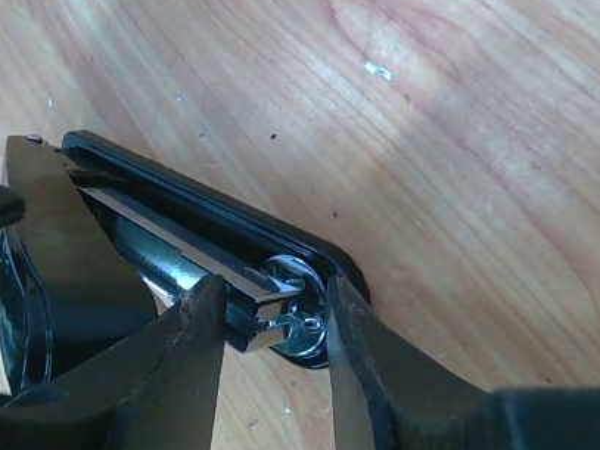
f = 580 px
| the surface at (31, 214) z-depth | 15cm |
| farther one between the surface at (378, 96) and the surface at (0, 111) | the surface at (0, 111) |
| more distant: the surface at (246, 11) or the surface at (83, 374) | the surface at (246, 11) |
